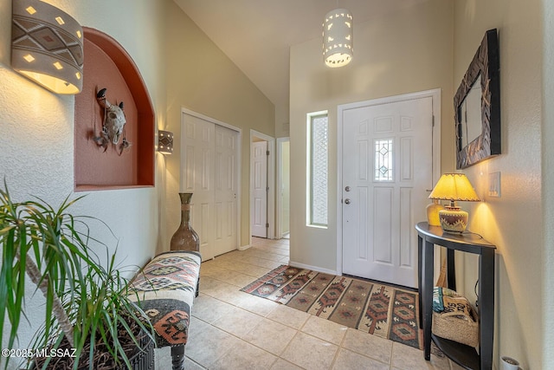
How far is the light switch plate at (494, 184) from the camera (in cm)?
117.9
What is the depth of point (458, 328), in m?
1.283
